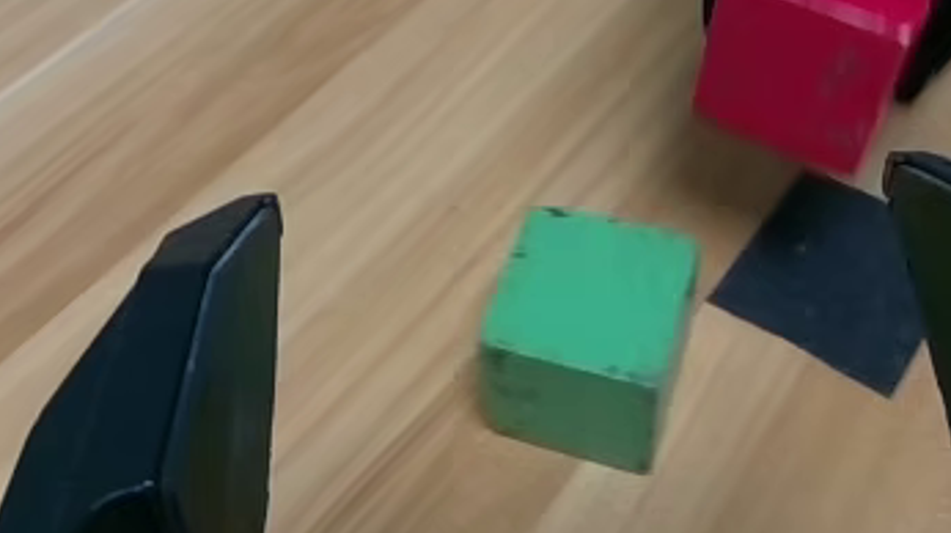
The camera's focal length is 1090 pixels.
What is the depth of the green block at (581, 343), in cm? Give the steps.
Actual size ≈ 5.4 cm
Edges: (555, 448), (612, 219)
Size in pixels = sqrt((612 - 555)^2 + (448 - 219)^2) = 236 px
Depth = focal length * actual size / size in pixels = 1090 * 5.4 / 236 = 24.9 cm
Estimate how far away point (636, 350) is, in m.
0.227
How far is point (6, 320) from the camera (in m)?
0.294
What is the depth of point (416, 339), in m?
0.282
